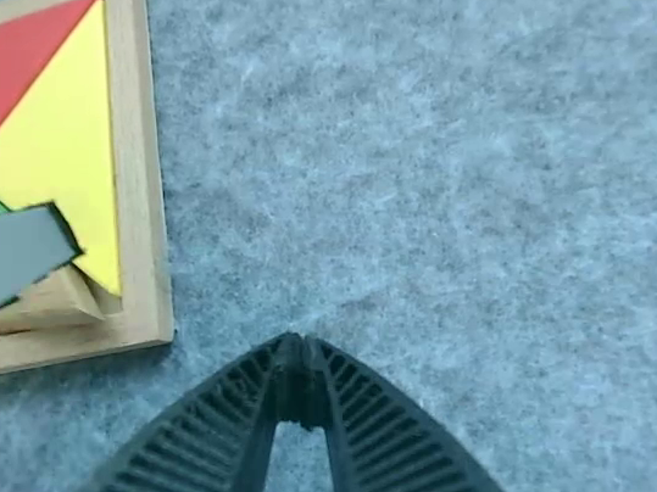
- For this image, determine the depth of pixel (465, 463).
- Roughly 0.082 m from the viewpoint.
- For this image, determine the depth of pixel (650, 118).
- Roughly 0.136 m from the viewpoint.
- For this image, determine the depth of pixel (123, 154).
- Roughly 0.159 m from the viewpoint.
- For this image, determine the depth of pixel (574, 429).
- Roughly 0.127 m from the viewpoint.
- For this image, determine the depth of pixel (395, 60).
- Roughly 0.155 m from the viewpoint.
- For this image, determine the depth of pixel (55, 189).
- Roughly 0.161 m from the viewpoint.
